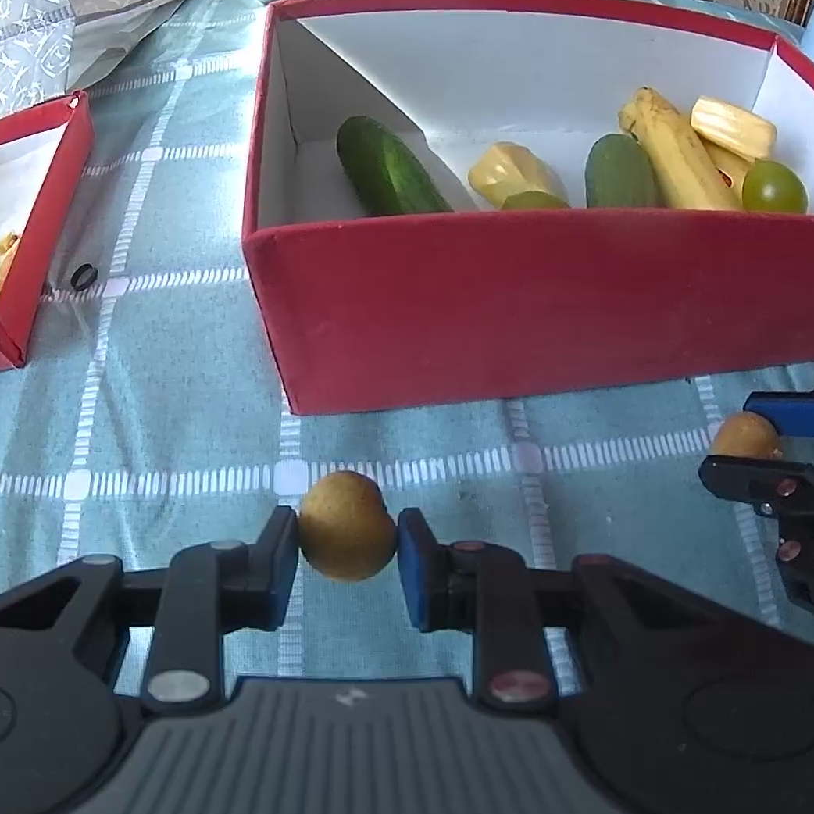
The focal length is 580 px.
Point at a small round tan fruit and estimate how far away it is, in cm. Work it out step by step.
Position in the image: (348, 535)
Edge pixels: (320, 478), (368, 579)
Span in the image = √((368 − 320)² + (579 − 478)²) = 112 px
Actual span ≈ 2.9 cm
Depth = focal length × actual span ÷ span in the image = 580 × 2.9 ÷ 112 = 15.0 cm
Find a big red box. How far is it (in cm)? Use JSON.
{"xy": [565, 305], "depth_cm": 17.6}
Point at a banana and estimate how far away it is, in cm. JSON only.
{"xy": [674, 152], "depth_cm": 24.0}
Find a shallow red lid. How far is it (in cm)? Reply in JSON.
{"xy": [18, 273], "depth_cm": 24.5}
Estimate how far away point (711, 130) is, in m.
0.241
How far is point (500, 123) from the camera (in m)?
0.311
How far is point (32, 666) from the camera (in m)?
0.060
